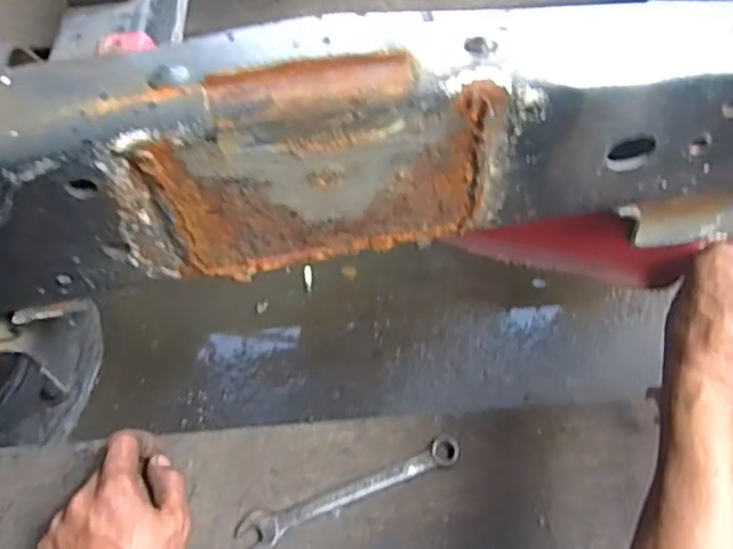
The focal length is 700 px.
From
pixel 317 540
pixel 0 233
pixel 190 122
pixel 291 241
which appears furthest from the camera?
pixel 317 540

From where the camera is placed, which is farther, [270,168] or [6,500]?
[6,500]

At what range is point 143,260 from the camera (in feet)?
1.09

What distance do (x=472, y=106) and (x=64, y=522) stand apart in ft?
1.37

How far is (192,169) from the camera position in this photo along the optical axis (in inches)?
11.41

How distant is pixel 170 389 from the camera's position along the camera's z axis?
3.436 feet

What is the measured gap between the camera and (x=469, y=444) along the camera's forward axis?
0.56 m

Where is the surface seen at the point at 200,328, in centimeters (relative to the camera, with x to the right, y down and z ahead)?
(-24.6, 7.6, 109.4)

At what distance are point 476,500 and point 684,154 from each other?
31.7 cm

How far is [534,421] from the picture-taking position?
56.5cm

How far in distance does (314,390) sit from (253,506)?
0.46 metres

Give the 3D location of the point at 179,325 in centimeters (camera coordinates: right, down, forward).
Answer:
(-27.8, 7.3, 109.9)

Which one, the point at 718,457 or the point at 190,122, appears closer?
the point at 190,122

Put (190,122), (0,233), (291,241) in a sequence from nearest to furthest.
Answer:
1. (190,122)
2. (0,233)
3. (291,241)

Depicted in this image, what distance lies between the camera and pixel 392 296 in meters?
1.09

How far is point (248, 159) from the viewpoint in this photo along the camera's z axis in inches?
11.45

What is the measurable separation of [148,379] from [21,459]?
0.45 m

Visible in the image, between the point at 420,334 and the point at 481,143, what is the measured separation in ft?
2.47

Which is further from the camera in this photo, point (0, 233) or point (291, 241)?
point (291, 241)

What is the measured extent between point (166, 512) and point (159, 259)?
27.5 cm

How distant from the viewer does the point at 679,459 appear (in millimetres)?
370

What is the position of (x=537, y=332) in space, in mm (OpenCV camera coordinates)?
(250, 83, 1019)

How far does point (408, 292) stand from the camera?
1090 millimetres
